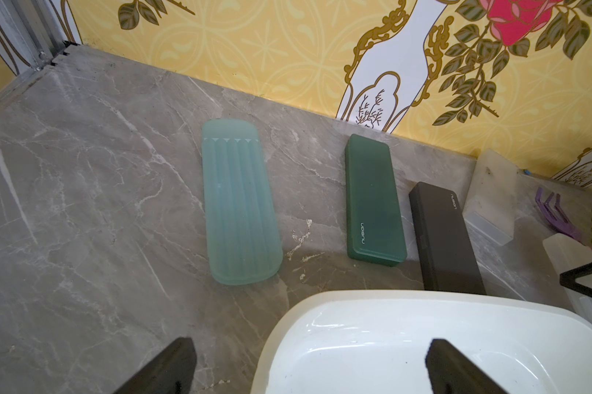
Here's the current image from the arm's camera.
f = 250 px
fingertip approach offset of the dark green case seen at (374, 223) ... 210 millimetres
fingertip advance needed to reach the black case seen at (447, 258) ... 193 millimetres
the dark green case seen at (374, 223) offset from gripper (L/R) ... right 85 millimetres
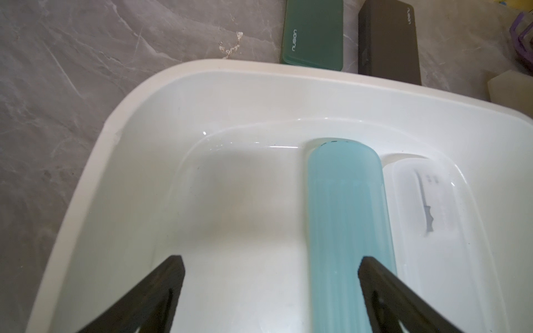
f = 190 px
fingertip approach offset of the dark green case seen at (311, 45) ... 176 millimetres
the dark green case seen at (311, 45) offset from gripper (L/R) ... right 48 millimetres
